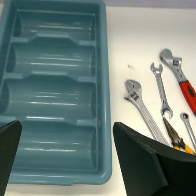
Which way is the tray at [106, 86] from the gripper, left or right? Right.
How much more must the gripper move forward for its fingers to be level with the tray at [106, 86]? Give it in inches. 8.2in.
